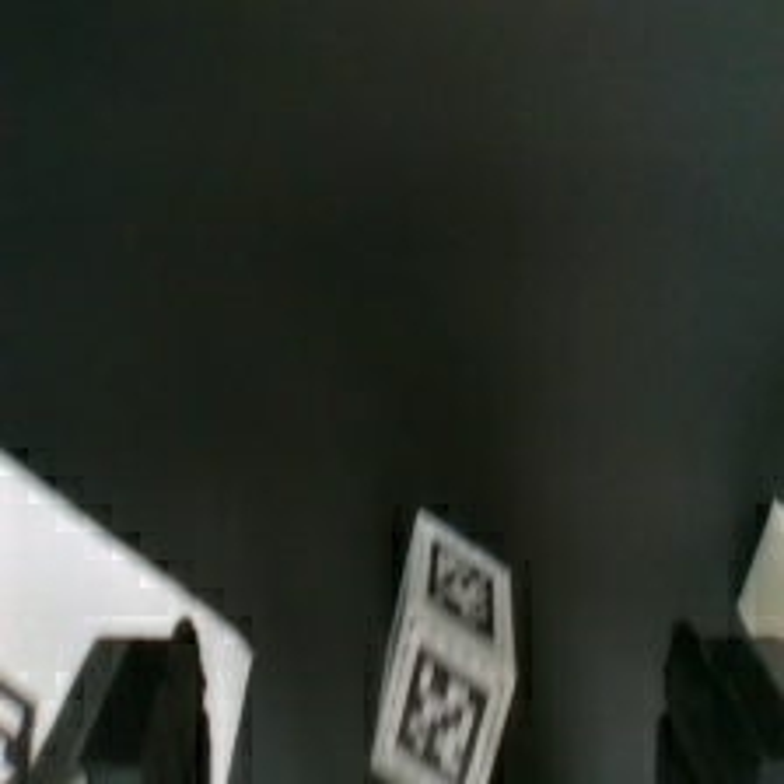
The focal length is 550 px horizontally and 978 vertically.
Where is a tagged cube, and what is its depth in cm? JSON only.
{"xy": [449, 649], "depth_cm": 14.7}
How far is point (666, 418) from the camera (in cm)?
16.0
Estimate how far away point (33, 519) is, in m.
0.195
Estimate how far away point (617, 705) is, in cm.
17.7
